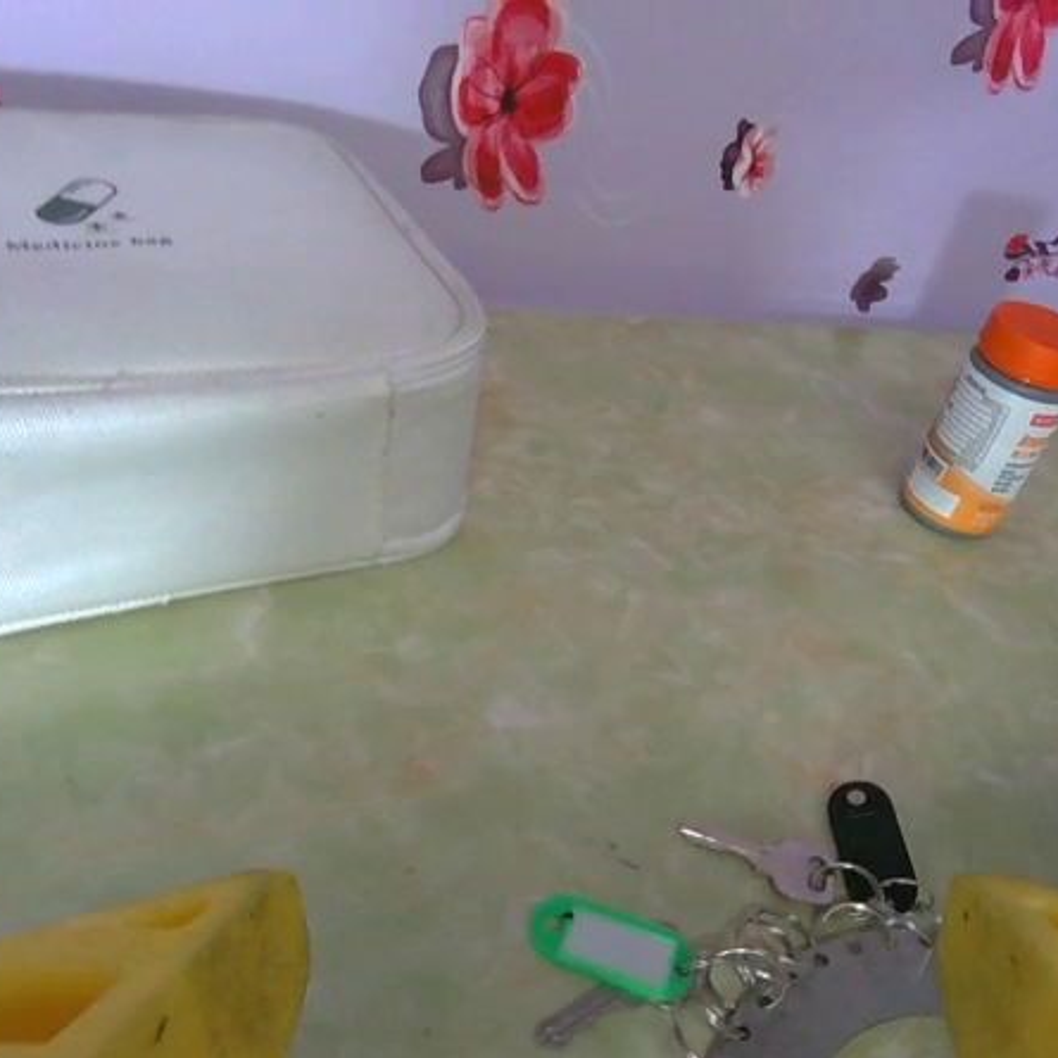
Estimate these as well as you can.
> From the camera's view, would pushing the green-tagged key at (612, 947) on its right side make it slide toward the black tag at (868, 833)?
no
> If the image is cropped to the columns between its left edge and the green-tagged key at (612, 947)'s center, is the black tag at (868, 833)'s center inside the crop?
no
